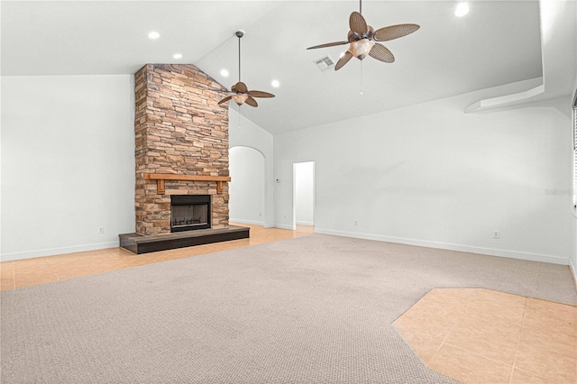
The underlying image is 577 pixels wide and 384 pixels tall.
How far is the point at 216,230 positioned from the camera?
22.3ft

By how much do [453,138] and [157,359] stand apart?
596cm

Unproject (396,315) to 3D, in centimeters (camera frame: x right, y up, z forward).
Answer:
(100, -115, 272)

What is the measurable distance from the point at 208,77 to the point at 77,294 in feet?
17.8

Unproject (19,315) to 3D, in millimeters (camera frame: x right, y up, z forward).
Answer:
(-2467, -1136, 2695)

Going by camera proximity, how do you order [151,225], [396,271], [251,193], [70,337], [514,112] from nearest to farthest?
[70,337]
[396,271]
[514,112]
[151,225]
[251,193]

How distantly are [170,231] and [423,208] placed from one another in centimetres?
536

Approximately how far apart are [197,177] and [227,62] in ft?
8.39

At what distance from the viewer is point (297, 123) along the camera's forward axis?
812 cm

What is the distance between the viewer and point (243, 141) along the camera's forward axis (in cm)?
857

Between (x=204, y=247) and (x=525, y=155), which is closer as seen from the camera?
(x=525, y=155)

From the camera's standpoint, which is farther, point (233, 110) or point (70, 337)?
point (233, 110)

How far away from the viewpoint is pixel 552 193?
4738mm

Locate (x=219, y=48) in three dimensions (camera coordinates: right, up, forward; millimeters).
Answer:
(-1367, 2850, 5828)

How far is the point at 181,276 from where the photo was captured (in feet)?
13.0

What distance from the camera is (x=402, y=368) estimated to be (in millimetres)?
1893

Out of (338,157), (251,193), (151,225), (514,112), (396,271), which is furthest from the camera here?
(251,193)

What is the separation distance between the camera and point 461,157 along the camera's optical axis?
222 inches

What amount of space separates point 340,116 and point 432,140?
7.44 feet

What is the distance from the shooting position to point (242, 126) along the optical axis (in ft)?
28.0

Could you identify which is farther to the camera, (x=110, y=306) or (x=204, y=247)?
(x=204, y=247)

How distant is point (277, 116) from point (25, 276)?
615 cm

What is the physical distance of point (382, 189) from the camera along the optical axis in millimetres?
6758
